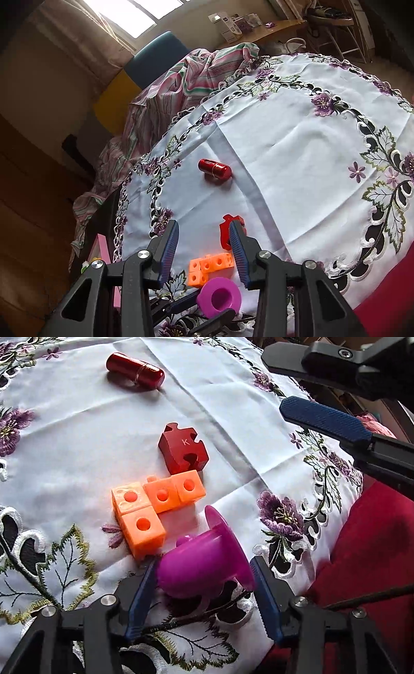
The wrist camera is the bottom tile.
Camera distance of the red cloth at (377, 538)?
approx. 146 mm

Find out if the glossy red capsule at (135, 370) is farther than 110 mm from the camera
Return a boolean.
true

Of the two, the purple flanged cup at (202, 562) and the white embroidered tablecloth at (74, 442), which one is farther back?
the white embroidered tablecloth

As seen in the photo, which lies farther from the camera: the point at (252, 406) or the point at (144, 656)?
the point at (252, 406)

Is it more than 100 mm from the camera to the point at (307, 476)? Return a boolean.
true

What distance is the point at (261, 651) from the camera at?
approx. 130 mm

